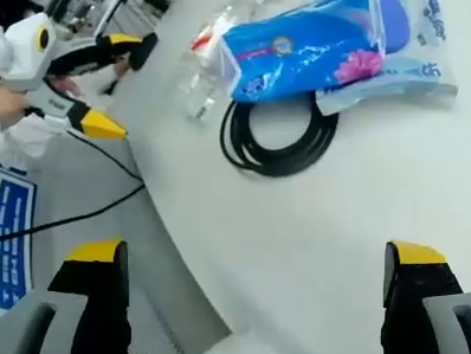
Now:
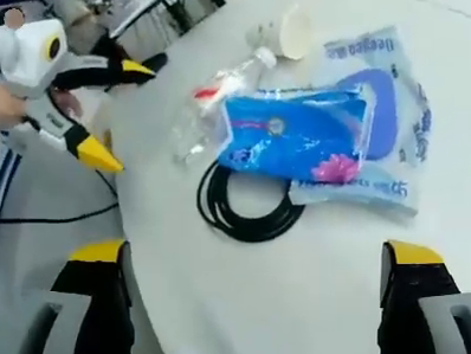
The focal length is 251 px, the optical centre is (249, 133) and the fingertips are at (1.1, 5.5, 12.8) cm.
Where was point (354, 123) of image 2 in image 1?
[362, 17]
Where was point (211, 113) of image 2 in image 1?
[212, 60]
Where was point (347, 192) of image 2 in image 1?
[378, 84]
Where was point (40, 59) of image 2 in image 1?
[33, 52]
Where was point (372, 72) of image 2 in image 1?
out of view
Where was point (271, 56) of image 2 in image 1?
out of view
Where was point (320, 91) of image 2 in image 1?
[317, 2]
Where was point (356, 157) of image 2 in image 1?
[375, 48]
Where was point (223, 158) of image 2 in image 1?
[236, 94]
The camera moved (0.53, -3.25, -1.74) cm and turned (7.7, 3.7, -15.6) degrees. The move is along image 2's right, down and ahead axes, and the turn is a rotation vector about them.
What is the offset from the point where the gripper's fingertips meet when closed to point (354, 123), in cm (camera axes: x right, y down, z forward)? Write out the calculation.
Match in image 1: (362, 17)
Lens distortion: too large to triangulate
Estimated depth ≈ 18.8 cm
Right of the camera ≈ 8.3 cm
Down from the camera ≈ -0.8 cm
Offset = (right, down, depth) − fingertips = (8.3, -0.8, 18.8) − (1.1, 5.5, 12.8) = (7.2, -6.3, 6.0) cm
Between the fingers? no
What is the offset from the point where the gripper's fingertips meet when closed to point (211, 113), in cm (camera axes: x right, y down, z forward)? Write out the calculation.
Match in image 1: (212, 60)
Lens distortion: too large to triangulate
Estimated depth ≈ 28.5 cm
Right of the camera = (x − centre x) × depth ÷ focal length = (211 − 249) × 28.5 ÷ 251 = -4.3 cm
Down from the camera = (y − centre y) × depth ÷ focal length = (113 − 133) × 28.5 ÷ 251 = -2.3 cm
Offset = (right, down, depth) − fingertips = (-4.3, -2.3, 28.5) − (1.1, 5.5, 12.8) = (-5.4, -7.8, 15.7) cm
Between the fingers? no
